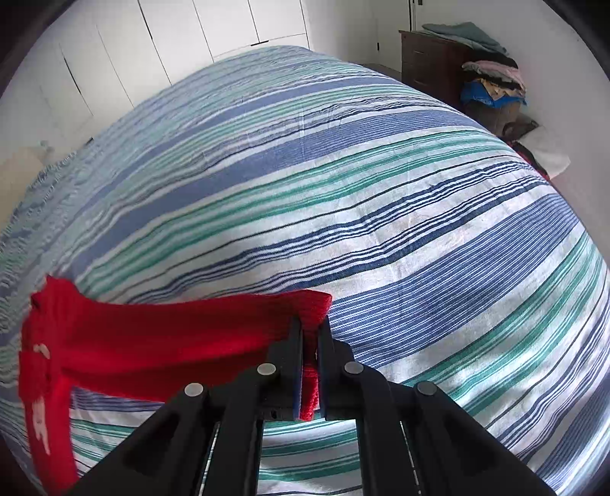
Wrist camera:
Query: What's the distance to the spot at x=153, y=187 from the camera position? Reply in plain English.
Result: 26.9 cm, roughly.
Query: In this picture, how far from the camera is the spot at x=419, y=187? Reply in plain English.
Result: I'd say 18.5 cm.
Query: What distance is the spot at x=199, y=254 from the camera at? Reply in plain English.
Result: Looks like 18.8 cm.
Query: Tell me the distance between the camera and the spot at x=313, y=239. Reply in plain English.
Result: Looks like 17.5 cm.
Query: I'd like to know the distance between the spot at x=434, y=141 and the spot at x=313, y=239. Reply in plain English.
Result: Around 19.1 cm.
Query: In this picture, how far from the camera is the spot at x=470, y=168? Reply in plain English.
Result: The depth is 19.0 cm.
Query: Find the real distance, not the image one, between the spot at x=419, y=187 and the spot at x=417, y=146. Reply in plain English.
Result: ~6.9 cm
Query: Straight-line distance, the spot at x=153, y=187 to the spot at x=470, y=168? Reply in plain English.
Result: About 39.7 cm.
